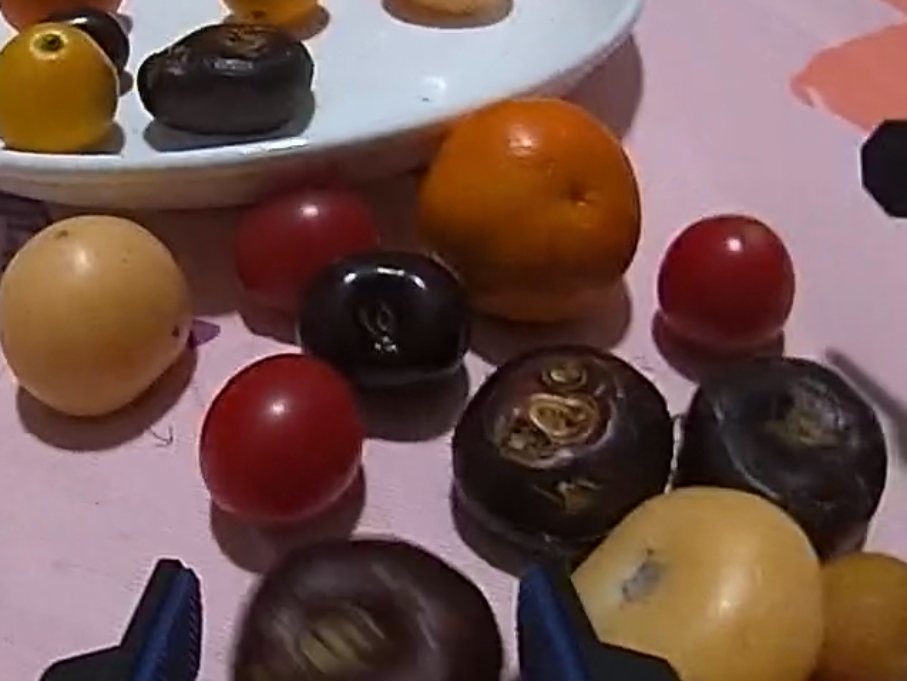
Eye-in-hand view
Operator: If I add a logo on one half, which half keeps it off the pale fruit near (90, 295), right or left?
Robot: Right
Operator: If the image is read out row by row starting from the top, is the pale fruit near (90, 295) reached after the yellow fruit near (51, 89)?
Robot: Yes
